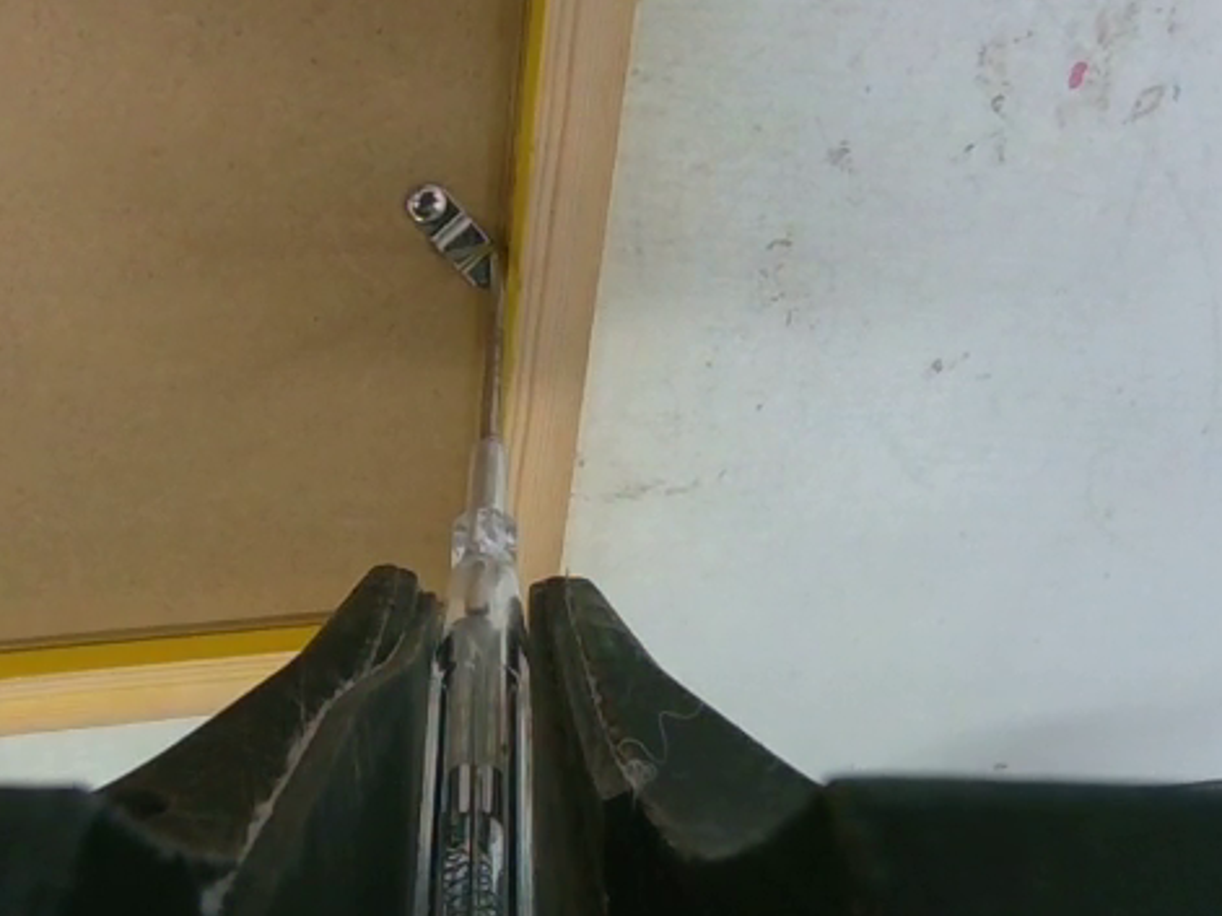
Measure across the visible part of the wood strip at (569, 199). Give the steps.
Real span ≈ 1.7 cm
Edges: (515, 192), (607, 204)
Apparent span = √((607 - 515)² + (204 - 192)²) = 93 px
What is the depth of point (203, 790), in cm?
7.3
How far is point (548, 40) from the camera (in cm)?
18.4
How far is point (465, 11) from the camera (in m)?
0.181
